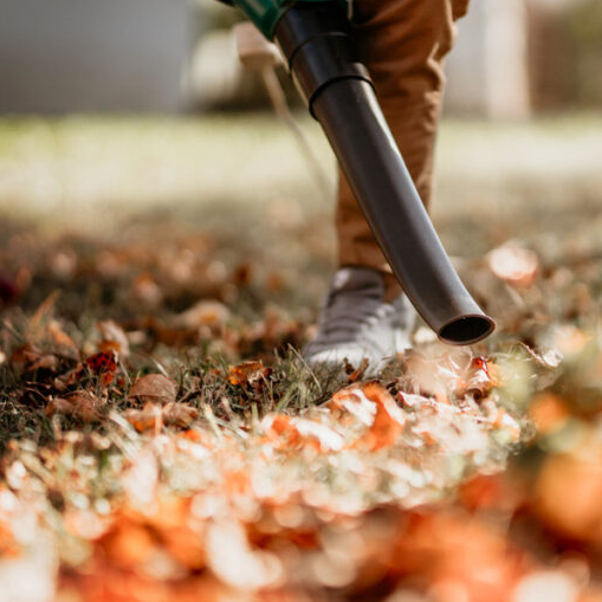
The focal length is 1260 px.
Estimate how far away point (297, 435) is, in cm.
120.2
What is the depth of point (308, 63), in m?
1.453
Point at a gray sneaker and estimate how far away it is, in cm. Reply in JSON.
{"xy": [361, 322], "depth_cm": 157.4}
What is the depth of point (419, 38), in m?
1.550
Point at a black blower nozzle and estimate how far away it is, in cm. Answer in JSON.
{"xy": [376, 168], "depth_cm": 140.0}
